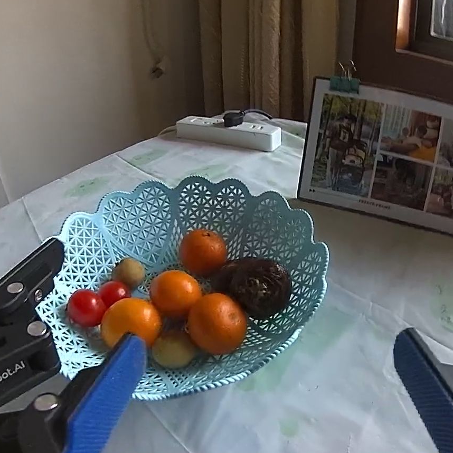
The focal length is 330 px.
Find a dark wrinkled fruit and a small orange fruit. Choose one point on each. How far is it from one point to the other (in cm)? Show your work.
Dark wrinkled fruit: at (259, 285), depth ≈ 20.3 cm
Small orange fruit: at (215, 319), depth ≈ 18.9 cm
Offset in the image plane ≈ 3.2 cm
Depth offset = 20.3 - 18.9 = 1.4 cm
Total distance = sqrt(offset in the image plane^2 + depth offset^2) = sqrt(3.2^2 + 1.4^2) = 3.5 cm
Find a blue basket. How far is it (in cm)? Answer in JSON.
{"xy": [144, 224], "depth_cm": 28.6}
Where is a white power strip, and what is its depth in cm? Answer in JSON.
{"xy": [250, 135], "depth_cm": 48.5}
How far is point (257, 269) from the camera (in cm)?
20.8
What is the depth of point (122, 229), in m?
0.273
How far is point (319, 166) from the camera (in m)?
0.353
